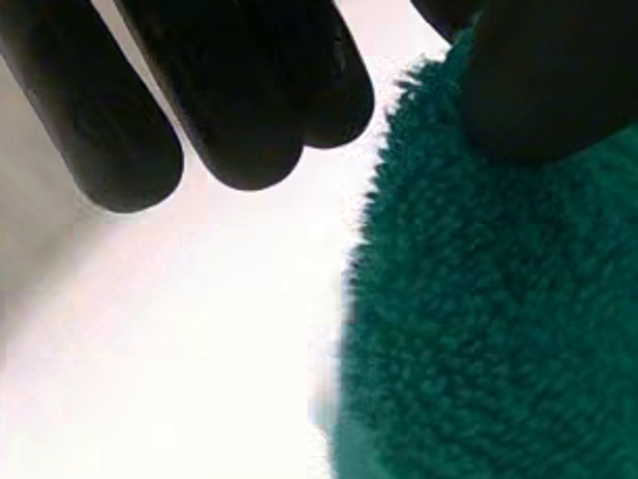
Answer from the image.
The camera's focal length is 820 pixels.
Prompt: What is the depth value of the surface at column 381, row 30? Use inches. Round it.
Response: Looks like 22 inches.

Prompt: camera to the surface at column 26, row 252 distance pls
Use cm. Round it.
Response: About 70 centimetres.

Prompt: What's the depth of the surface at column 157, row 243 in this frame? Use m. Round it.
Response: Maybe 0.58 metres.

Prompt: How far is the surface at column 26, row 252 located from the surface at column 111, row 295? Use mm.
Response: roughly 155 millimetres

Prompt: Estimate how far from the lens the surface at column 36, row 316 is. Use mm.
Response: 653 millimetres or so.

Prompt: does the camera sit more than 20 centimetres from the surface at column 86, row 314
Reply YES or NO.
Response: YES

